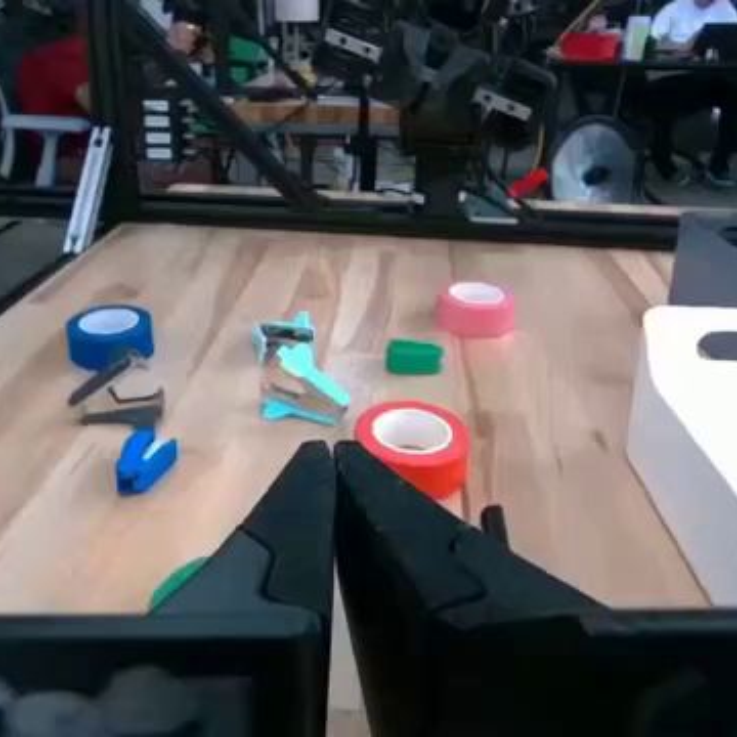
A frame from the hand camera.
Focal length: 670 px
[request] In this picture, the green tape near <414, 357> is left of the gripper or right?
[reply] Right
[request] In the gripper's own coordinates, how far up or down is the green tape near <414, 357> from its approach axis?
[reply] Down by 98 mm
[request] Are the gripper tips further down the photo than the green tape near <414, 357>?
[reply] Yes
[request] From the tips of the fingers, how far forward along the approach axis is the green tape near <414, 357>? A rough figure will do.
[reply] Around 339 mm
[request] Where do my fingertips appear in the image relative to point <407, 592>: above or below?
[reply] Above
